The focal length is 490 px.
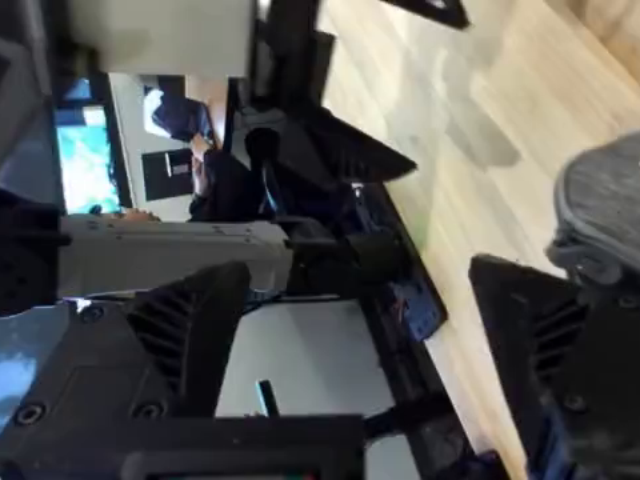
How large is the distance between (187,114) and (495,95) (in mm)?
1869

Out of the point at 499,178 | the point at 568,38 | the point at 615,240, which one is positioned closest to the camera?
the point at 615,240

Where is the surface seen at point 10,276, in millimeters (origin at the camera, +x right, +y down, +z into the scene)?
(-225, 27, 374)

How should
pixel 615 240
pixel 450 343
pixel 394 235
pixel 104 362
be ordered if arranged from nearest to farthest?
pixel 104 362, pixel 615 240, pixel 450 343, pixel 394 235

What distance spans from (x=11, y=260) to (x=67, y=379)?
298 mm

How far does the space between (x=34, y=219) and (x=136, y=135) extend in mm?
2564

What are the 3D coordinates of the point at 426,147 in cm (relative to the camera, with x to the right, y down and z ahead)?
(10.8, -9.4, 48.7)

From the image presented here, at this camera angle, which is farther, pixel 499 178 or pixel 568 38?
pixel 499 178

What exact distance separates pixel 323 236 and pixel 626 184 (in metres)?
0.328

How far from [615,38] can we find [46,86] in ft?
1.087

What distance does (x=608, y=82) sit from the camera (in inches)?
11.38

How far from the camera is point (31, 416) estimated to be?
0.113m

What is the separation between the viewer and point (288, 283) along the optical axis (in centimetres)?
49.0

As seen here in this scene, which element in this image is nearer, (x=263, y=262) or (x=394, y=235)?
(x=263, y=262)

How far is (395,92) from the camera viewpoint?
0.524 meters

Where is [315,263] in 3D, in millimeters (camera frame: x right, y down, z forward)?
(-4, 24, 495)

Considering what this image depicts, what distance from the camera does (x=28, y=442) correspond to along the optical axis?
0.346ft

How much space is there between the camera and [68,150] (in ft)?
9.599

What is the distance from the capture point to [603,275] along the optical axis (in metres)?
0.216

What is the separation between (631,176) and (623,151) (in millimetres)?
26

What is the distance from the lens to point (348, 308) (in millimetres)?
2780

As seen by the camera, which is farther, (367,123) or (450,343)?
(367,123)

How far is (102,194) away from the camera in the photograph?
112.90 inches
